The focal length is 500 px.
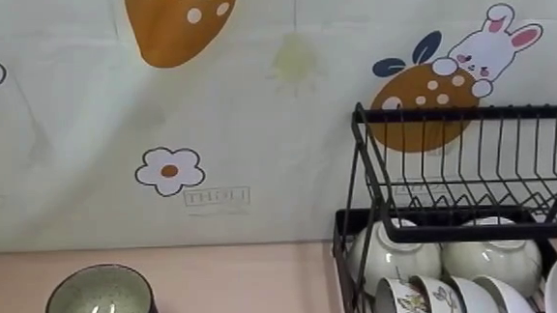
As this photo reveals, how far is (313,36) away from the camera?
542 millimetres

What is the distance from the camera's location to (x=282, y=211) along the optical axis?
718mm

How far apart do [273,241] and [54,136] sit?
0.343 meters

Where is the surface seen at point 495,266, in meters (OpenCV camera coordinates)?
(0.275, 0.139, 0.644)

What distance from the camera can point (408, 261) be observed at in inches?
25.13

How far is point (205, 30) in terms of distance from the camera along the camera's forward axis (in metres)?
0.499

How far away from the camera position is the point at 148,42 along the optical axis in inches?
20.30

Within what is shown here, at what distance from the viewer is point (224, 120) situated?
0.606 meters

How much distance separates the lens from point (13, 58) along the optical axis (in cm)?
53.8

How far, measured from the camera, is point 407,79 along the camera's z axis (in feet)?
1.952

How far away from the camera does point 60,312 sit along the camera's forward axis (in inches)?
22.01

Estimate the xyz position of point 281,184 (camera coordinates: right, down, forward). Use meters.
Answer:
(0.003, 0.038, 0.683)

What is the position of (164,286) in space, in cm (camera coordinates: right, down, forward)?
(-15.9, 18.0, 69.7)
